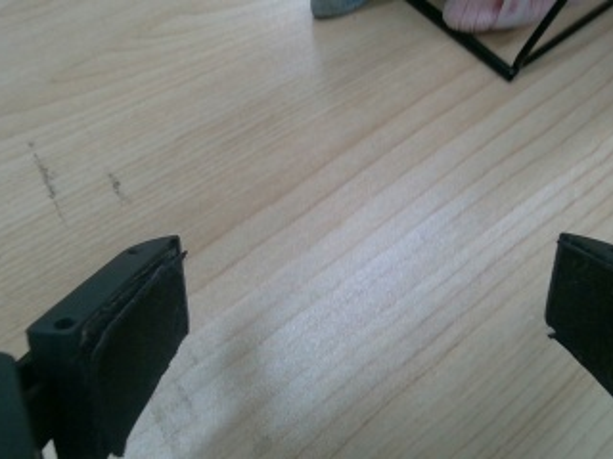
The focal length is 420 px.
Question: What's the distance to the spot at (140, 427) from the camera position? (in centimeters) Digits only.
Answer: 12.1

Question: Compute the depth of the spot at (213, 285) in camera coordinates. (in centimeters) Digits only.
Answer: 13.6

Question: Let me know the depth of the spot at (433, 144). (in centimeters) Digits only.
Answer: 15.1

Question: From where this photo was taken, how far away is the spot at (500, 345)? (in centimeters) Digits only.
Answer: 12.2

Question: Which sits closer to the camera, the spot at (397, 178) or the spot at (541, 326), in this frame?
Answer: spot at (541, 326)

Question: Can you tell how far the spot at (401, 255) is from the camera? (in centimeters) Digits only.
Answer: 13.6

